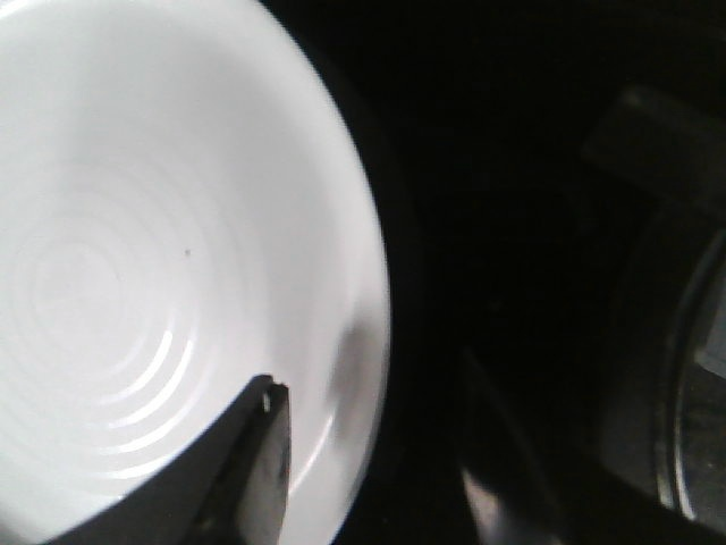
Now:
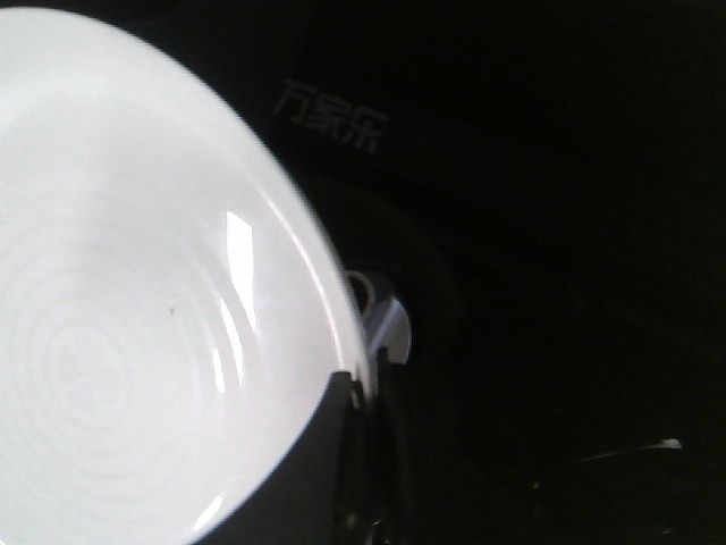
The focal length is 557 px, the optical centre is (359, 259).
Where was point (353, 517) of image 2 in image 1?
on the gripper
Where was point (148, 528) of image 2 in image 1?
out of view
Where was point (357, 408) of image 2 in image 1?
on the gripper
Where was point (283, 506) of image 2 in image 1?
on the gripper
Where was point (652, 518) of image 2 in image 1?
out of view
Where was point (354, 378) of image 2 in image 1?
on the gripper
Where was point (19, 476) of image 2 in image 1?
out of view
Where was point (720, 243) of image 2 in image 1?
out of view
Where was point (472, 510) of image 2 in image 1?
on the gripper
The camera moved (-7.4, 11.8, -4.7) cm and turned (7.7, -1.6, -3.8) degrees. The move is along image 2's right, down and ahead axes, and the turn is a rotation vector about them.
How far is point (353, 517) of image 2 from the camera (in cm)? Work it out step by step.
Same point in image 1: it moves with the camera, so can't triangulate
Depth by eye ≈ 6.6 cm
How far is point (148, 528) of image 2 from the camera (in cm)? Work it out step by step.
Same point in image 1: out of view, so can't triangulate
Depth by eye ≈ 14.5 cm
